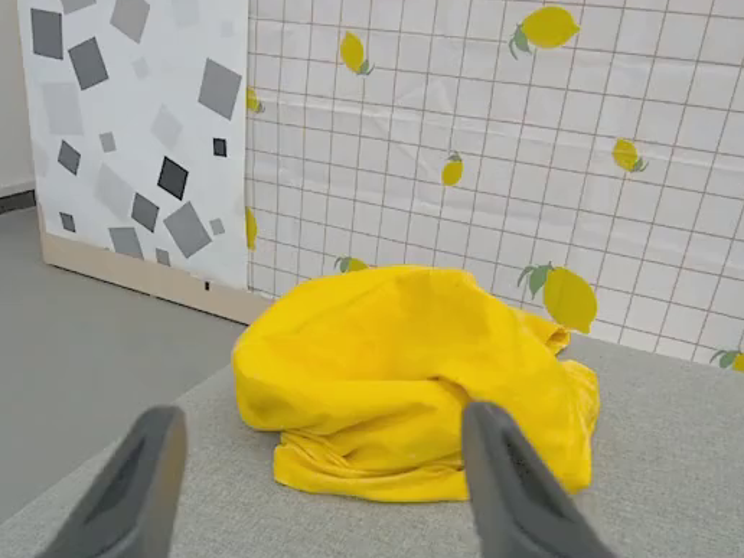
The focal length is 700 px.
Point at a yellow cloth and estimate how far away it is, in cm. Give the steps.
Location: (379, 346)
Edges: (415, 268), (415, 501)
Size in the image = 501 - 268 = 233 px
True size ≈ 12.3 cm
Depth = focal length · true size / size in the image = 700 · 12.3 / 233 = 37.0 cm
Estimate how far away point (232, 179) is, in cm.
124.7
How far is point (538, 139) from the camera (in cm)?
97.2
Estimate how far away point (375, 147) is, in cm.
109.5
